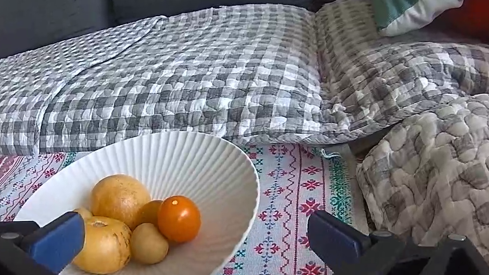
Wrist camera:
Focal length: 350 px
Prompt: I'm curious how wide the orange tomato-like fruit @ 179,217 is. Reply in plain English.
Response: Maybe 2.9 centimeters.

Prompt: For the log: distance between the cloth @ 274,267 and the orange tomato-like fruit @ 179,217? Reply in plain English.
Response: Estimated: 7.5 centimeters.

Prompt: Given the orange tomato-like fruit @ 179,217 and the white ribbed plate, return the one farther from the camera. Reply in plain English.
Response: The white ribbed plate sits farther back.

